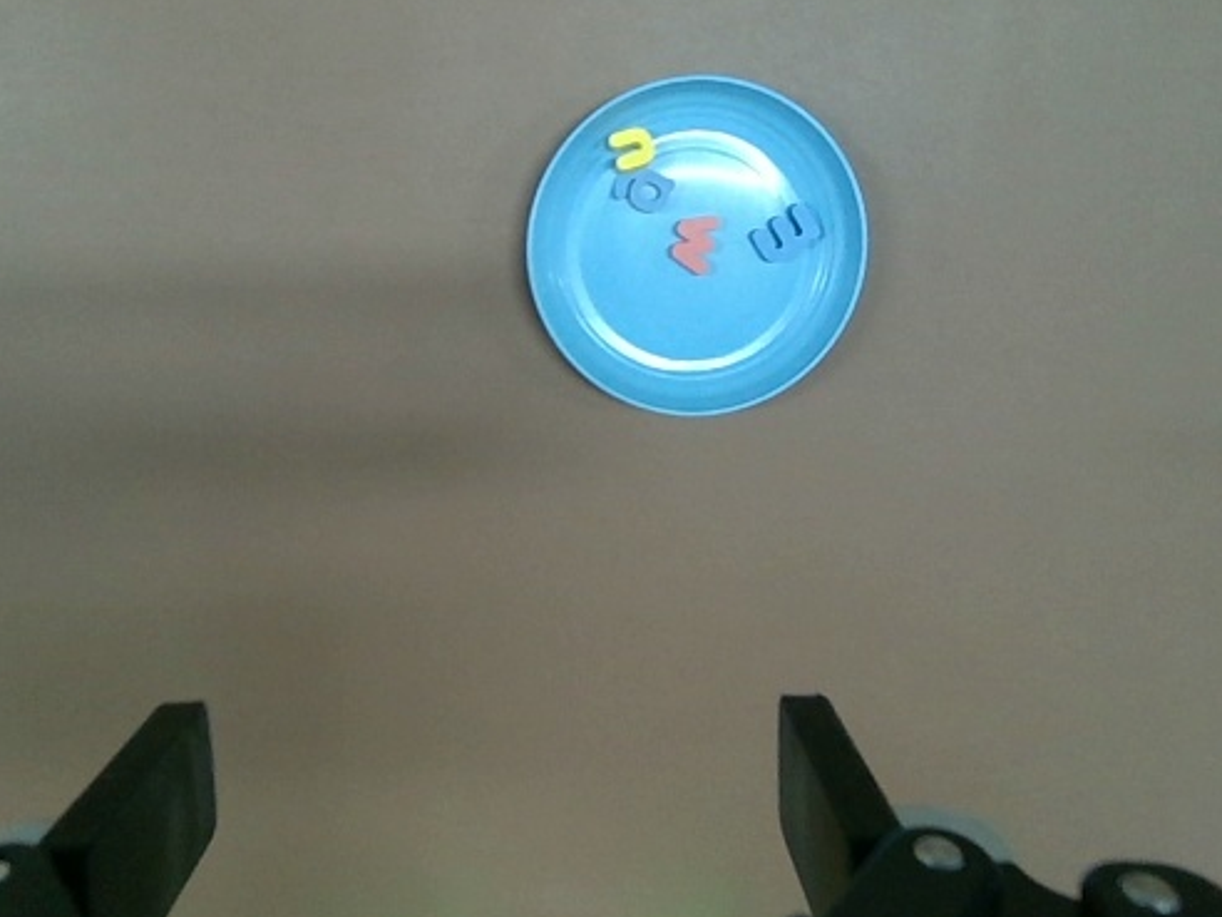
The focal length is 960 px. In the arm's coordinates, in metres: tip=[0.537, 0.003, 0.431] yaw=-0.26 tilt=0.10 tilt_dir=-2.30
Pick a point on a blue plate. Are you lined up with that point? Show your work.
Blue plate: at (696, 219)
Spot straight below the gripper: (566, 322)
Error right in the picture: about 0.076 m
Error up in the picture: about 0.059 m
Picture right, in the arm's axes = (cos(yaw), sin(yaw)) = (cos(-0.26), sin(-0.26)) = (0.966, -0.257)
Picture up, in the arm's axes = (-sin(yaw), cos(yaw)) = (0.257, 0.966)
Move = error right * picture right + error up * picture up = 0.076 * (0.966, -0.257) + 0.059 * (0.257, 0.966) = (0.089, 0.037) m
Target = tip + move = (0.537, 0.003) + (0.089, 0.037) = (0.626, 0.040) m
Distance to move = sqrt(0.089^2 + 0.037^2) = 0.096 m
Lined up (within 0.02 m)? 0.096 >= 0.02, so no
